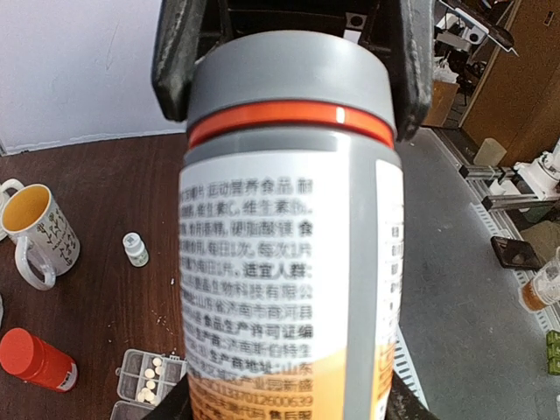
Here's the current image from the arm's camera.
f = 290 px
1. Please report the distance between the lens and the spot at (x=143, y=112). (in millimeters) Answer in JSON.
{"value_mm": 607}
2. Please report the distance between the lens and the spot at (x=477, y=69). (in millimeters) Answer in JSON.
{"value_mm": 2879}
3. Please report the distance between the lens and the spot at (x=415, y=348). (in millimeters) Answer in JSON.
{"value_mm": 373}
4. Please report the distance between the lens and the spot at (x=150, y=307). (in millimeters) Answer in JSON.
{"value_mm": 360}
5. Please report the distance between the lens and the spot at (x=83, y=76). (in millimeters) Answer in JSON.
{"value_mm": 492}
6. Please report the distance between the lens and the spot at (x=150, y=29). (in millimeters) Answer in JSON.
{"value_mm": 468}
